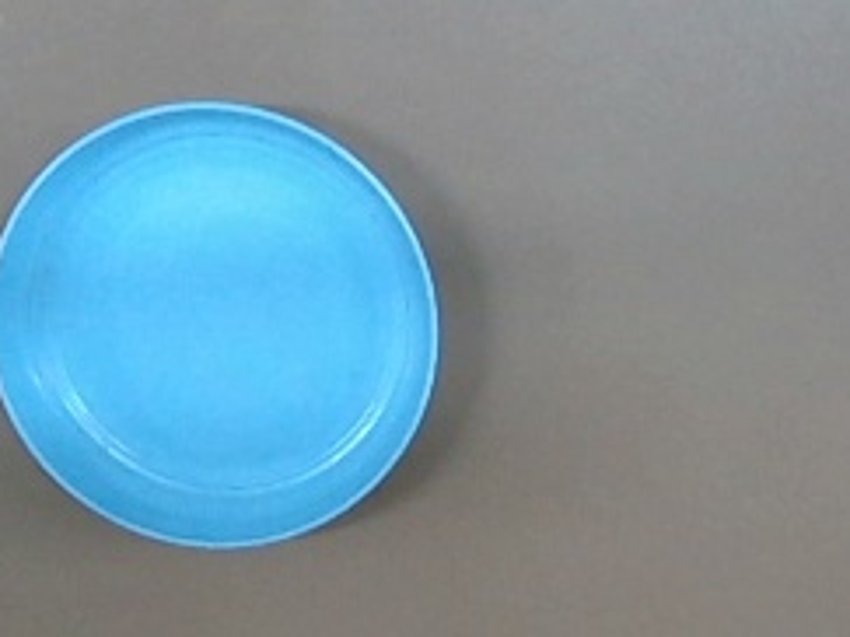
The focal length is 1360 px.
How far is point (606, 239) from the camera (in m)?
0.60
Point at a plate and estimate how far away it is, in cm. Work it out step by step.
Pixel: (208, 288)
Endpoints: (52, 164), (374, 486)
Size in pixels = sqrt((374 - 52)**2 + (486 - 164)**2) = 455 px
Physical size ~ 19.5 cm
Distance = focal length * physical size / size in pixels = 1360 * 19.5 / 455 = 58.3 cm
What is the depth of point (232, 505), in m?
0.60
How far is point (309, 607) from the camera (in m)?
0.63
